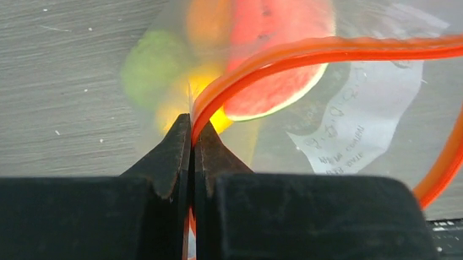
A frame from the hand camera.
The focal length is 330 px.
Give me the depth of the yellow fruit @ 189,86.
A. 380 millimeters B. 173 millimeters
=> A
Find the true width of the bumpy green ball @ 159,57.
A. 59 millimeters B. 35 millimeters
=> A
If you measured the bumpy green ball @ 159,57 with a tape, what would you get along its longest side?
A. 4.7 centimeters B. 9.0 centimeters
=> B
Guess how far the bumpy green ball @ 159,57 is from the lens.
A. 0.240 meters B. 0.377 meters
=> B
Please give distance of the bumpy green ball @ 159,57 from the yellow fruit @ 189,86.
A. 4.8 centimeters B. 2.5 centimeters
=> A
